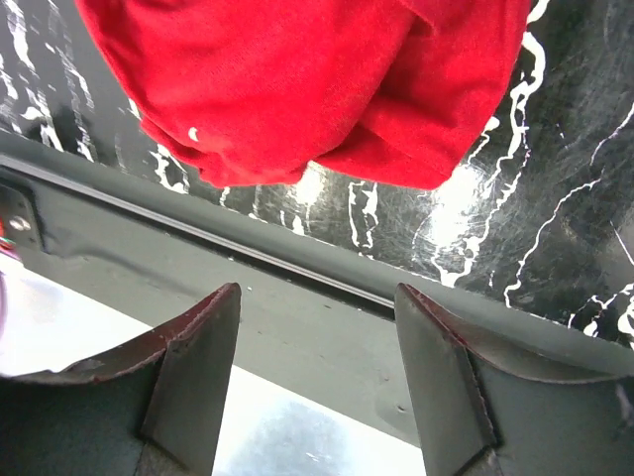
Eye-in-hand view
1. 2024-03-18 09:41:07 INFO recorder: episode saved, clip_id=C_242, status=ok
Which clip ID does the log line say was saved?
The saved clip ID is C_242.
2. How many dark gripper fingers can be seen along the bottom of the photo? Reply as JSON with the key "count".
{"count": 2}
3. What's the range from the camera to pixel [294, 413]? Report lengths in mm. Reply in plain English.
It's roughly 365 mm from the lens.
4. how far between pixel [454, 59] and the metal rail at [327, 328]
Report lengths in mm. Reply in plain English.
Estimated: 202 mm.
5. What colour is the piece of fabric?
Bright red
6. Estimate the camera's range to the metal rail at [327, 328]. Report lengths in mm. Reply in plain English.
300 mm or so.
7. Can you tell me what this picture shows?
A gripper's two dark fingers point towards a red cloth lying on a black, white-veined marble-look surface, with a long grey edge running diagonally in front of it.
